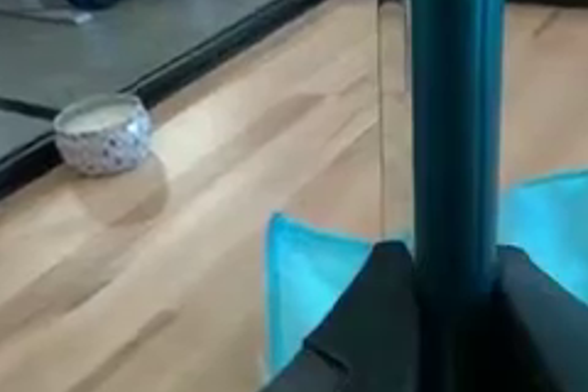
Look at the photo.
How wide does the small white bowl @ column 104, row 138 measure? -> about 0.067 m
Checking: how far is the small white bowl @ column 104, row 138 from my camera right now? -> about 0.553 m
